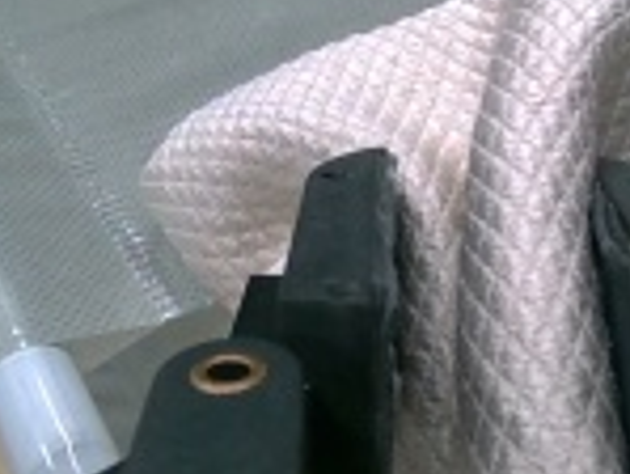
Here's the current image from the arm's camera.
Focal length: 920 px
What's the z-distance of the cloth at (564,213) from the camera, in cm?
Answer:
9
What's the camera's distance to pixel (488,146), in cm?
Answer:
9
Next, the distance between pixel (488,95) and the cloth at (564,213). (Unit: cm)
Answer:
2
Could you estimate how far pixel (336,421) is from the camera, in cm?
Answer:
7
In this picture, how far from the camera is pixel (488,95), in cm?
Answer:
10
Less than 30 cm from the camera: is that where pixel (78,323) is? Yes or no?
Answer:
yes
